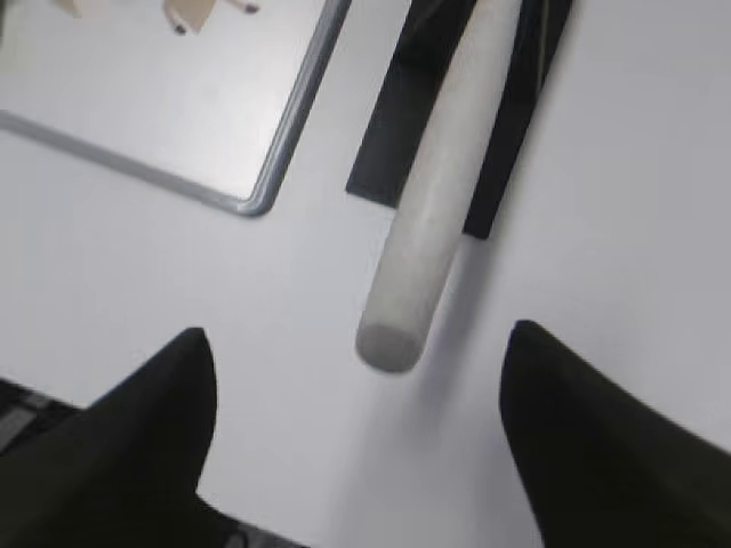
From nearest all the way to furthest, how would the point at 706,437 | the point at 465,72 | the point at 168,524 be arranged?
the point at 168,524 < the point at 465,72 < the point at 706,437

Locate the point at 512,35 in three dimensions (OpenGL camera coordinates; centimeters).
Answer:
(4.3, 6.5, -16.8)

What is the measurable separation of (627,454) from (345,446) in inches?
9.59

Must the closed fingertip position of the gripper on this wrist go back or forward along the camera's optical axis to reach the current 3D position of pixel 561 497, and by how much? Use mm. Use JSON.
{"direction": "back", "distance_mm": 27}

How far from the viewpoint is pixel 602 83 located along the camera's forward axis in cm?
29.7

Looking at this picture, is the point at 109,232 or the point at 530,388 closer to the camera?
the point at 530,388

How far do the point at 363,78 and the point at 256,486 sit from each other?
0.740 ft

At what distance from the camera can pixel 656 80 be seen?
296mm

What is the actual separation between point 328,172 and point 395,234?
0.157 meters

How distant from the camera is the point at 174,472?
98mm

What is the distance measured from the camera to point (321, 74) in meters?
0.300

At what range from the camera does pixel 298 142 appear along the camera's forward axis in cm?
30.2

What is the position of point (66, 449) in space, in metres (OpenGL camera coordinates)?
(-0.040, -0.026, -0.075)

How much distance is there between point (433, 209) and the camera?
15.2 centimetres

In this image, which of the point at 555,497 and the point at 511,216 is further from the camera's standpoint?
the point at 511,216

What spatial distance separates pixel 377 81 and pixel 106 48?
14.4 cm

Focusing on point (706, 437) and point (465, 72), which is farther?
point (706, 437)

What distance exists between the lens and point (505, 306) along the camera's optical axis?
298mm

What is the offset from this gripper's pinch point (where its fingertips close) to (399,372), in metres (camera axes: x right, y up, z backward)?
(0.010, -0.008, -0.035)

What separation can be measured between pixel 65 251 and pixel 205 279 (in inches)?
3.00

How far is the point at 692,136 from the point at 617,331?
109mm

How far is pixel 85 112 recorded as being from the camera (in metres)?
0.299

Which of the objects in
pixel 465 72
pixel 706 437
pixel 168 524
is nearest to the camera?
pixel 168 524

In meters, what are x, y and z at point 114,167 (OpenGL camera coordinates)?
(-0.134, 0.045, -0.299)

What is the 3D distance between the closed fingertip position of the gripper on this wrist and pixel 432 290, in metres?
0.038

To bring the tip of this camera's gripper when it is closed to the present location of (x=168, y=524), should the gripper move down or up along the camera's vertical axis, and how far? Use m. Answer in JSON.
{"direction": "down", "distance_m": 0.021}

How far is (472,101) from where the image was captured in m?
0.157
